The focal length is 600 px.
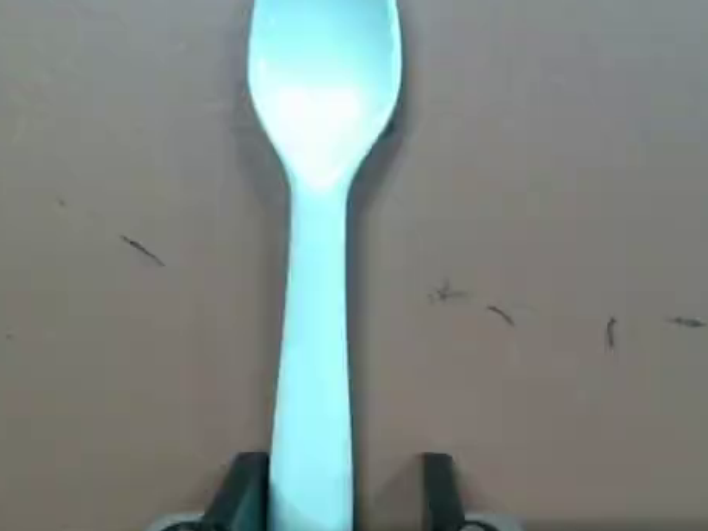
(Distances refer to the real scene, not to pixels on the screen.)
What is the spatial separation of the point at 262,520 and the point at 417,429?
43 mm

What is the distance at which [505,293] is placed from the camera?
0.471 ft

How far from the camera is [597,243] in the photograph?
0.141 meters

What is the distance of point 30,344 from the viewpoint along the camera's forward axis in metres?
0.151

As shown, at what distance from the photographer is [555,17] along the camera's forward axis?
0.132m

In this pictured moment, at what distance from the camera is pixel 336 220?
13.5 cm

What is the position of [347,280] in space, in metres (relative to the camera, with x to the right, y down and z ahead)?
(-0.001, 0.004, 0.145)

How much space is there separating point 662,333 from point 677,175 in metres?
0.038

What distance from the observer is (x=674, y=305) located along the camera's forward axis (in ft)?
0.467

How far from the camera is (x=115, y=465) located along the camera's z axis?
155 mm

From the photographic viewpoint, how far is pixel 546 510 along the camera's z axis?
0.152 metres

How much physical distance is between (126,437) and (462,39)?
0.127 m

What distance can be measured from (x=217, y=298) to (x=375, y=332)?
0.128ft

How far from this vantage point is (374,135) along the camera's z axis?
0.132m

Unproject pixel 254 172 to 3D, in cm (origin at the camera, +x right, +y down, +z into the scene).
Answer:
(-2.3, -2.2, 14.1)

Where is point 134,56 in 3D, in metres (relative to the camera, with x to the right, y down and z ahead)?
(-0.050, -0.047, 0.138)

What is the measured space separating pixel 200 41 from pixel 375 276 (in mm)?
67

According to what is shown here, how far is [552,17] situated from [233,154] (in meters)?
0.079
